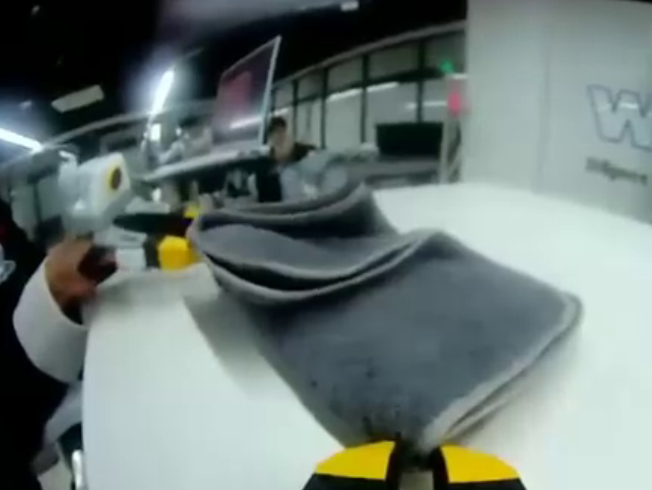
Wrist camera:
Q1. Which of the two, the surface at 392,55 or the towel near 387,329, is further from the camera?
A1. the surface at 392,55

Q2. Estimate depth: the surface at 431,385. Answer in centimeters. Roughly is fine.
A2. roughly 12 cm

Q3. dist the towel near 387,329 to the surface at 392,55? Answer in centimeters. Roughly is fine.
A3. roughly 441 cm

